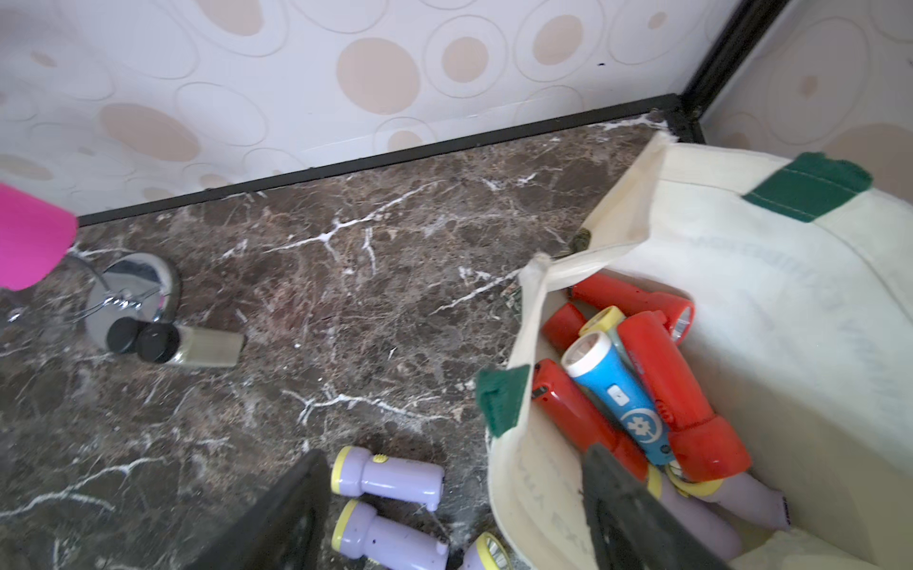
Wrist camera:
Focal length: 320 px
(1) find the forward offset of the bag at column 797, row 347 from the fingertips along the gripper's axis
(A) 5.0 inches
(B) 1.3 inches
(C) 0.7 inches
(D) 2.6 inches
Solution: A
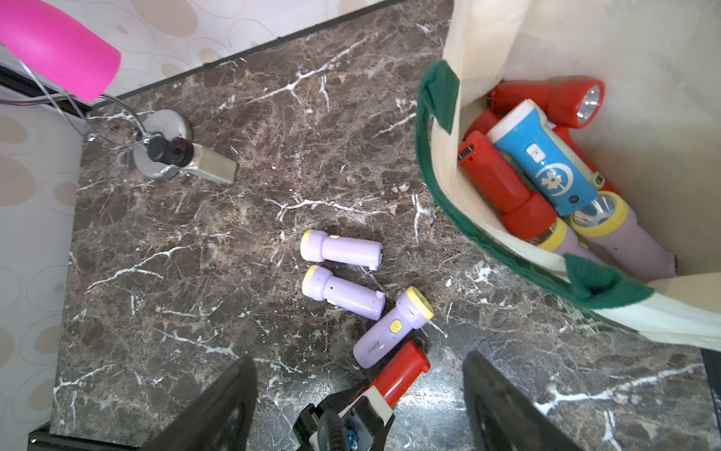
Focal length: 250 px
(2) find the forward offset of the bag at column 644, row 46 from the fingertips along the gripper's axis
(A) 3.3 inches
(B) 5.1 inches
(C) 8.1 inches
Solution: C
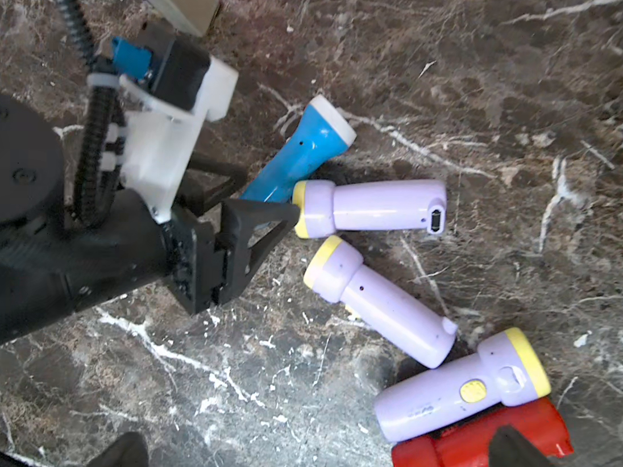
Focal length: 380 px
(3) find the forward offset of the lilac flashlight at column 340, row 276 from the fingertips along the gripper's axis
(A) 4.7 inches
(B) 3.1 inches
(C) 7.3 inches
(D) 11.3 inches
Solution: C
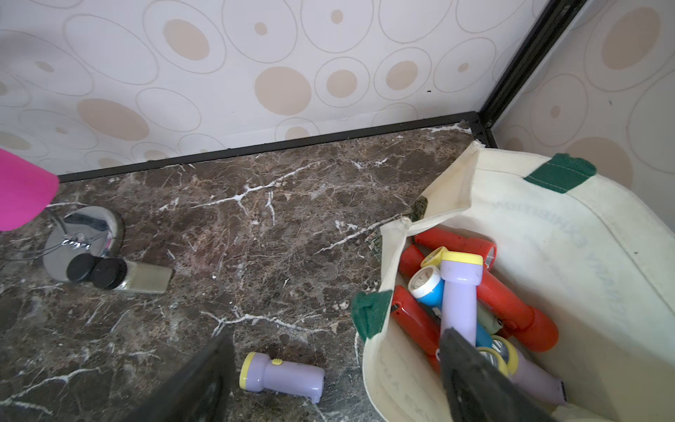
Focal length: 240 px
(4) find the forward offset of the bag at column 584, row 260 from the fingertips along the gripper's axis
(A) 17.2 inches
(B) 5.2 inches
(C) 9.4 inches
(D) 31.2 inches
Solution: B
